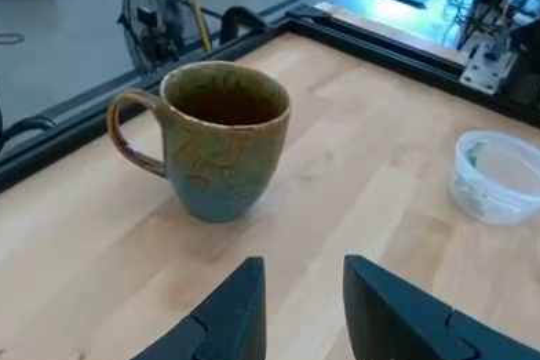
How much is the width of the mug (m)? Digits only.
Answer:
0.112
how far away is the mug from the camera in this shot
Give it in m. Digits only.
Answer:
0.400
